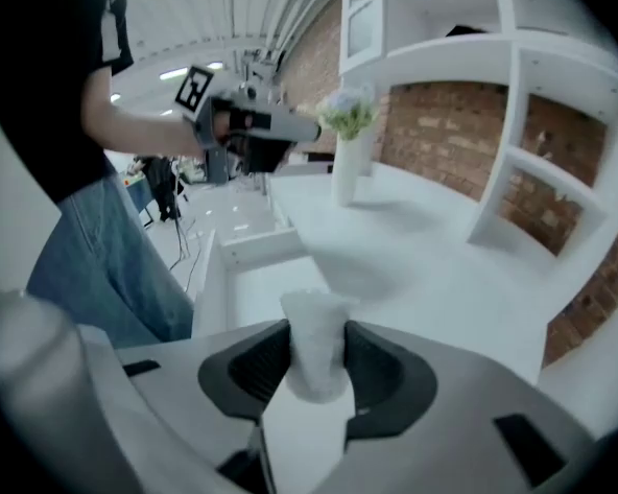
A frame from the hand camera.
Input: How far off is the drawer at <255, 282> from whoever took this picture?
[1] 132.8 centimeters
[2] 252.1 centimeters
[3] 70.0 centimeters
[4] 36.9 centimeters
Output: [4]
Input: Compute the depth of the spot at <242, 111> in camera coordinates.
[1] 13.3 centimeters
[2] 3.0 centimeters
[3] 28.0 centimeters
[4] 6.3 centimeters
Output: [1]
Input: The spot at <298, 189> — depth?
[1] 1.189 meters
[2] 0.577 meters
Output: [2]
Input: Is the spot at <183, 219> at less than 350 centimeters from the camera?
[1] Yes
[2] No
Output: [1]
